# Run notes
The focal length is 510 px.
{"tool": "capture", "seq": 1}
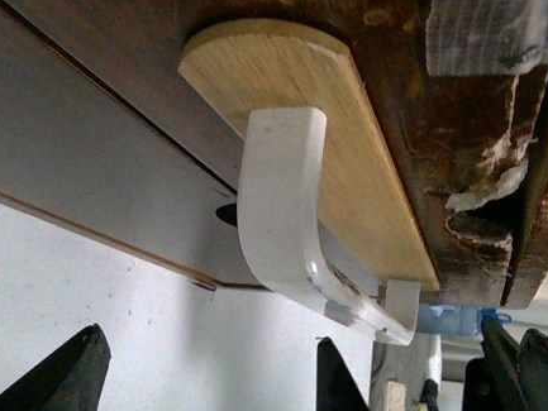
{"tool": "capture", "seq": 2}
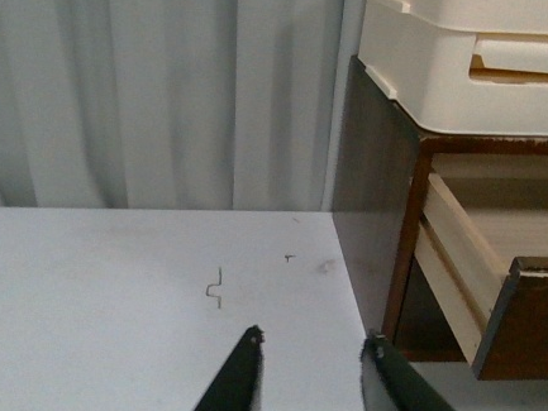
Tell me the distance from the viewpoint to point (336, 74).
59.7 cm

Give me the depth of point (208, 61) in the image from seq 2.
58.8 cm

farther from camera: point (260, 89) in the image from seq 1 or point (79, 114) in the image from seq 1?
point (79, 114) in the image from seq 1

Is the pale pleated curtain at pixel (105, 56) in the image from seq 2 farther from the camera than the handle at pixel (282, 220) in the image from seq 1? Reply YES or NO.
YES

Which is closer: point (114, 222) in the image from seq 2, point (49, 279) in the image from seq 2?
point (49, 279) in the image from seq 2

